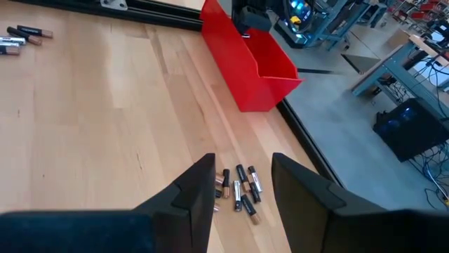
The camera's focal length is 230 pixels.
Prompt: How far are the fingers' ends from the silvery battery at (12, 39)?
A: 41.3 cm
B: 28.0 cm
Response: A

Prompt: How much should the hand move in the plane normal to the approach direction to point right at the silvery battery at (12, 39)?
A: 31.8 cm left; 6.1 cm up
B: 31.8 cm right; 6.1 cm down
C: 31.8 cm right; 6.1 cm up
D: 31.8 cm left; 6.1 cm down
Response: A

